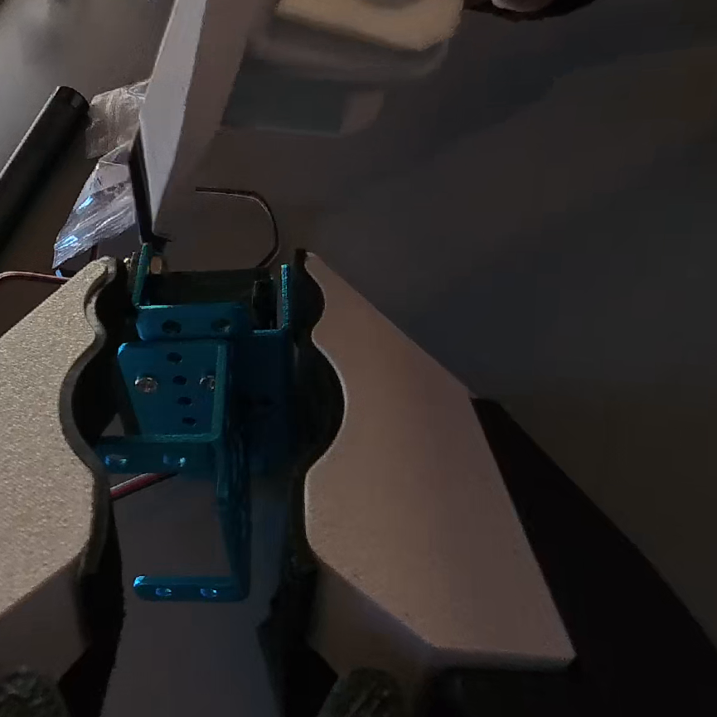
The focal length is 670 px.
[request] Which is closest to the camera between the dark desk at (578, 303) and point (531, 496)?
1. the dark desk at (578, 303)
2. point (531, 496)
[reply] 2. point (531, 496)
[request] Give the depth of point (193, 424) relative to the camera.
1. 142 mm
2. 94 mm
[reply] 1. 142 mm
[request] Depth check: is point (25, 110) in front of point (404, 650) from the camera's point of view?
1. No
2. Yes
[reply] 1. No
